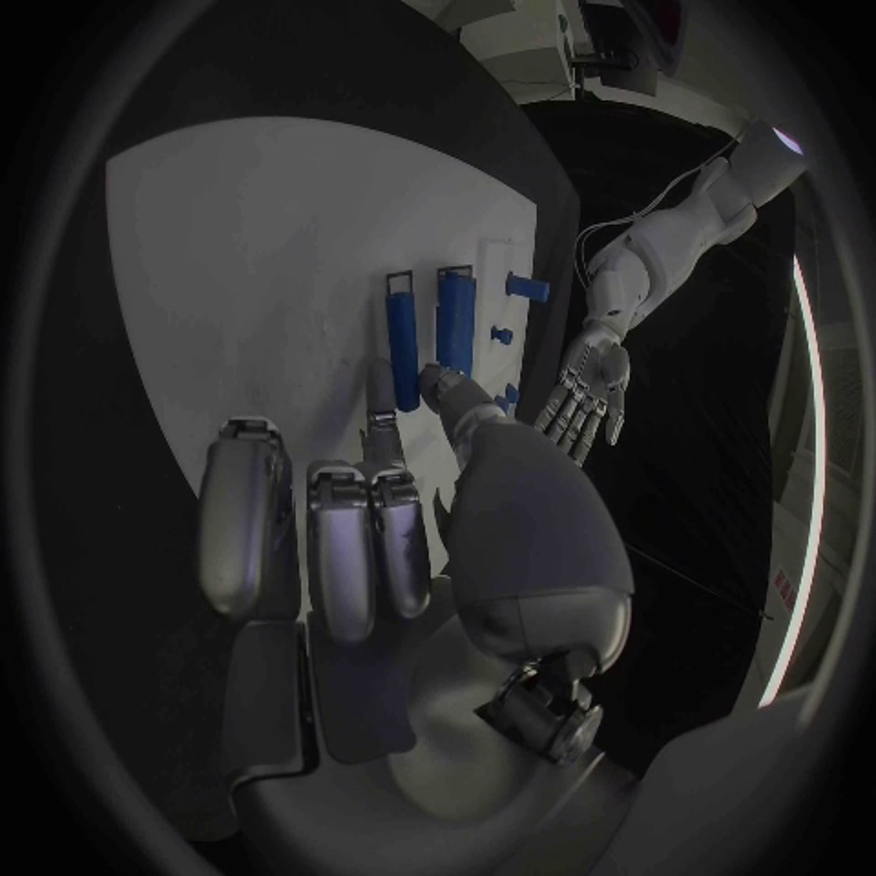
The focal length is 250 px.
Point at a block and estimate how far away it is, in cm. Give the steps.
Pixel: (451, 320)
Endpoints: (436, 320), (473, 322)
Size in pixels = √((473 - 436)² + (322 - 320)²) = 37 px
Real size ≈ 2.4 cm
Distance from the camera = focal length × real size / size in pixels = 250 × 2.4 / 37 = 16.2 cm
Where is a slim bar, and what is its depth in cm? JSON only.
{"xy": [400, 336], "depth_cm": 12.8}
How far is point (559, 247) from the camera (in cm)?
39.5
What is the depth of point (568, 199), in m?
0.386
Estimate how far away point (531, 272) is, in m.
0.305
